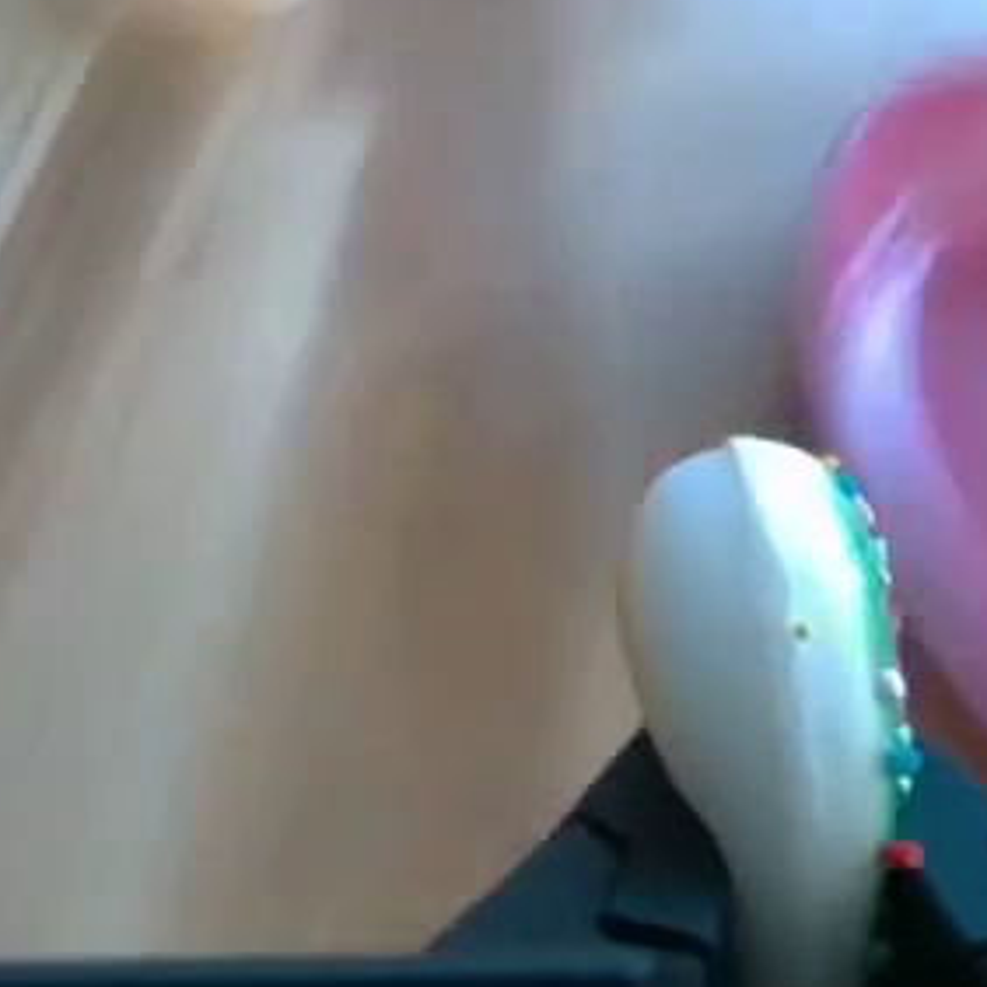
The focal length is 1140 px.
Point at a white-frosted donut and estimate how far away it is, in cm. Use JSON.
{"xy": [757, 593], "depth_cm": 8.1}
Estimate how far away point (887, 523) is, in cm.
17.3
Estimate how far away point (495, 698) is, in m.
0.15
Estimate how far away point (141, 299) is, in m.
0.17
